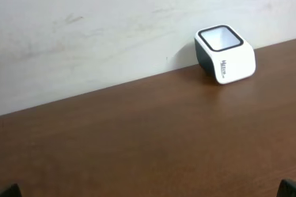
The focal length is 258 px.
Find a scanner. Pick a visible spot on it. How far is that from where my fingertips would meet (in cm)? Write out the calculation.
Where the fingertips would meet: at (148, 196), depth ≈ 9.5 cm
Scanner: at (226, 54), depth ≈ 50.5 cm
Ahead = object depth - fingertip depth = 50.5 - 9.5 = 41.0 cm
Right of the fingertips ≈ 14.9 cm
Down from the fingertips ≈ -13.4 cm
Total distance = sqrt(ahead^2 + right^2 + down^2) = sqrt(41.0^2 + 14.9^2 + (-13.4)^2) = 45.6 cm
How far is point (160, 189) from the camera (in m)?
0.324
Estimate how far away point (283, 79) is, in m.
0.500
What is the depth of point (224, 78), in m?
0.519
